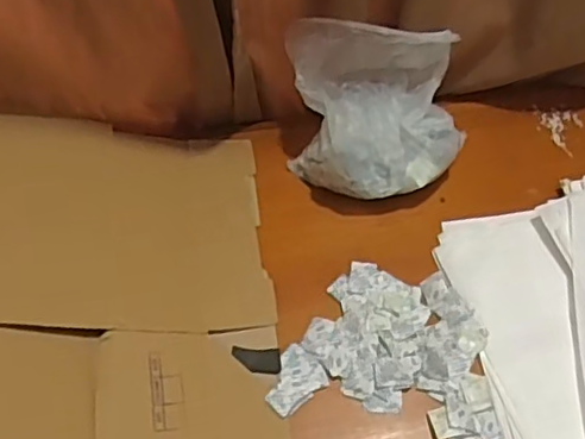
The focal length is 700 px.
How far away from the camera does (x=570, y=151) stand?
2.974 ft

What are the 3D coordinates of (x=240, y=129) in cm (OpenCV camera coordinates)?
(-6.7, -11.9, 93.6)

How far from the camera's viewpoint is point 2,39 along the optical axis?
2.368ft

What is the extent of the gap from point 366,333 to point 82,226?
1.107 ft

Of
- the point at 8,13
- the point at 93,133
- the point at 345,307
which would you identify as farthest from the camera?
the point at 93,133

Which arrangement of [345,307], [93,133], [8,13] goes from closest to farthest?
[8,13] → [345,307] → [93,133]

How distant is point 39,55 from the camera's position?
75.1 cm

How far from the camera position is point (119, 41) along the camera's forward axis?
2.506 ft

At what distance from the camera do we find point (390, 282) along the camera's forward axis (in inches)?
30.94

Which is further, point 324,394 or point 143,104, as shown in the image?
point 143,104

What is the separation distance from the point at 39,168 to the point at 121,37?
0.563 feet

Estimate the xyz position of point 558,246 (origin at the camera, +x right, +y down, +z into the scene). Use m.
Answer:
(0.309, 0.032, 0.793)

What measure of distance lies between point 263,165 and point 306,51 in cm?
15.9

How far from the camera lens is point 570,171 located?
2.926 feet

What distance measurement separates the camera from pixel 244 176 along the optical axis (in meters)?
0.897

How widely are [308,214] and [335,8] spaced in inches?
9.54

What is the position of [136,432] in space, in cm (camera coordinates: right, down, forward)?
(-15.0, 20.6, 68.5)

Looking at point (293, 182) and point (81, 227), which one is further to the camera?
point (293, 182)

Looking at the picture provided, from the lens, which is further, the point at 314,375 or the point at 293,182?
the point at 293,182

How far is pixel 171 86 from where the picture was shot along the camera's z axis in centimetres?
84.9

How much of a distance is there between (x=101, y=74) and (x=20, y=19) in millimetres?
109

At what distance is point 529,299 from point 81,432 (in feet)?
1.604

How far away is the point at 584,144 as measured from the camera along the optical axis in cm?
91.2
